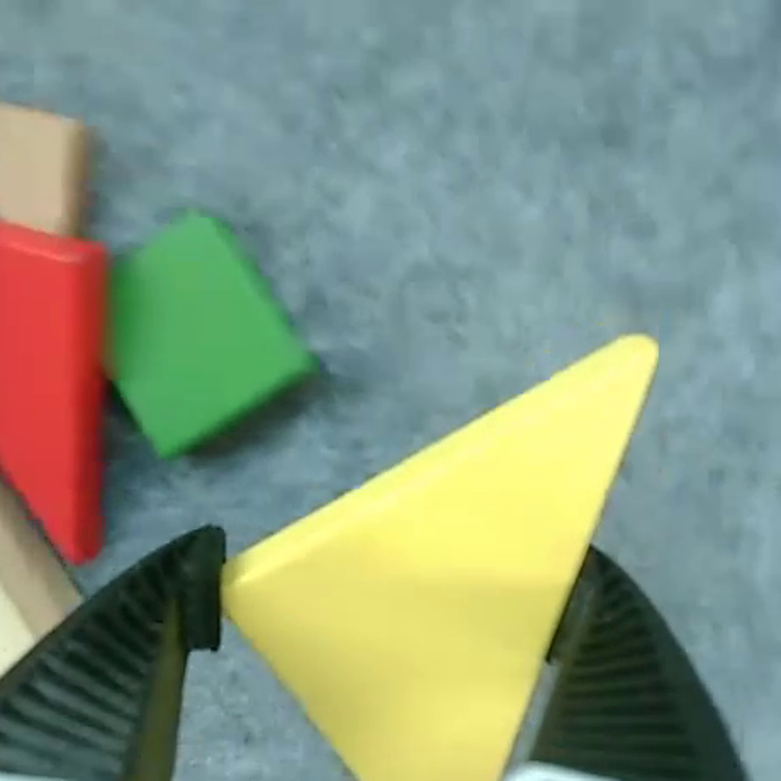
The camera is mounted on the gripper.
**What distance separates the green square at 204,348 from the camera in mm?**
140

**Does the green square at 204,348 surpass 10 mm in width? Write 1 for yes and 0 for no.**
1

